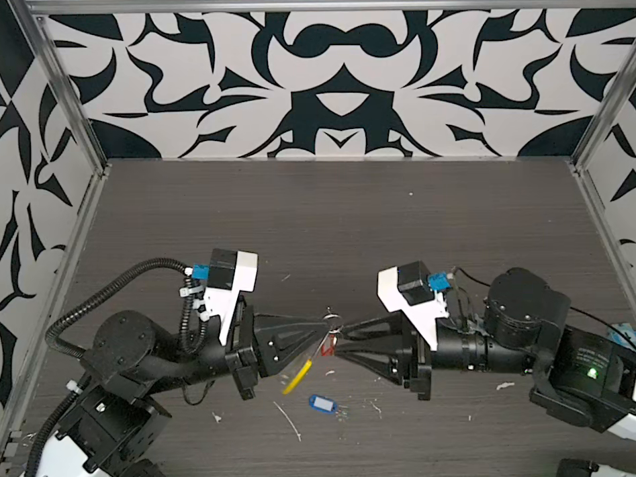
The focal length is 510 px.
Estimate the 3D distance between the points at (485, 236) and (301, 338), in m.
0.698
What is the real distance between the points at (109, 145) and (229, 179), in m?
0.308
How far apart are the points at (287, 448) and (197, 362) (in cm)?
38.8
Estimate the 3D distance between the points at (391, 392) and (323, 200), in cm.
48.1
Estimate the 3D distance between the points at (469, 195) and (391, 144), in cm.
21.9
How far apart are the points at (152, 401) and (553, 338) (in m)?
0.401
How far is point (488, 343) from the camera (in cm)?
50.7
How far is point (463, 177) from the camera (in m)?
1.226
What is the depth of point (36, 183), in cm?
101.7
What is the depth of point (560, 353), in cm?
50.7
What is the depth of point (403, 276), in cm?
48.0
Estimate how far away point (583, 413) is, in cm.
46.2
